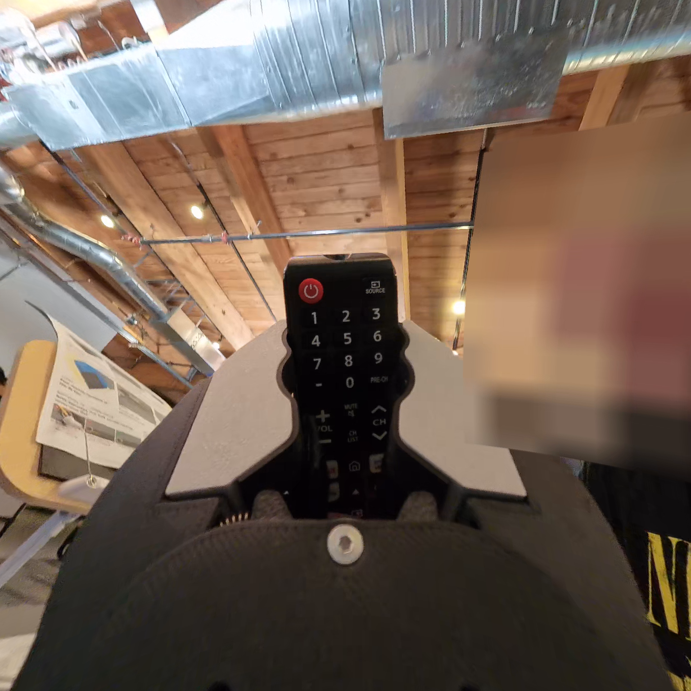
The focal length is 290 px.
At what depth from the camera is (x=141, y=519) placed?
56 millimetres

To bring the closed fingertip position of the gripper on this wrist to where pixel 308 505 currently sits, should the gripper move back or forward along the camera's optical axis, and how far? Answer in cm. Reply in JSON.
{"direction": "back", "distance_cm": 2.7}

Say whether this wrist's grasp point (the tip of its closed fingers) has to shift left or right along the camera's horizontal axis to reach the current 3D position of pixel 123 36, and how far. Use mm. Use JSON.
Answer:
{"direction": "left", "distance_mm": 1529}

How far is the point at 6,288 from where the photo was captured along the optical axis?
10.919 feet

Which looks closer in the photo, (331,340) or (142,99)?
(331,340)

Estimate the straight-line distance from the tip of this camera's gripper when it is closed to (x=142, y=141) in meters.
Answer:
3.525

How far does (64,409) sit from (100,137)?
224.3 centimetres

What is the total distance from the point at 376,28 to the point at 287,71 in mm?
415

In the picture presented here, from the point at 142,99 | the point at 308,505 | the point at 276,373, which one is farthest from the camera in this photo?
the point at 142,99

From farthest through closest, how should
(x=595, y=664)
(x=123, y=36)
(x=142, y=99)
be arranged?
1. (x=123, y=36)
2. (x=142, y=99)
3. (x=595, y=664)

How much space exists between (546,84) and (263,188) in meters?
2.178

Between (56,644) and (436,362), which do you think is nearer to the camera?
(56,644)

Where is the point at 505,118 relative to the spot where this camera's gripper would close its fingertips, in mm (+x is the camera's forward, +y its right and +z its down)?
(1102, 688, -964)

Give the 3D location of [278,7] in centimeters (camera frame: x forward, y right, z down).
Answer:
(115.6, -26.8, -135.0)

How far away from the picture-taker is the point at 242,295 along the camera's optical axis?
3.982 metres

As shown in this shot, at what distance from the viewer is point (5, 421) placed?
0.285 m

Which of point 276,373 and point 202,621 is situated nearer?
point 202,621

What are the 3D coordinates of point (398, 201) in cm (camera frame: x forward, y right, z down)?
(213.4, 38.8, -106.1)

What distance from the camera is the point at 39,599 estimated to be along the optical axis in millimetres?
2644

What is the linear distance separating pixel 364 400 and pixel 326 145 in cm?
269.7

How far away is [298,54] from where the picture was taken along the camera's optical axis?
1244 millimetres

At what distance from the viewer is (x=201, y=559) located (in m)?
0.047

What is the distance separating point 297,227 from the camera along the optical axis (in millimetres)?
2938

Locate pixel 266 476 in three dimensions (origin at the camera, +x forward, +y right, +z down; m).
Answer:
(0.067, -0.018, 0.030)

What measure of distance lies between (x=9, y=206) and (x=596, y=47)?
4071 mm

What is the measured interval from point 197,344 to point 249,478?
168.15 inches

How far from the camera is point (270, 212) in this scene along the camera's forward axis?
2.764 m
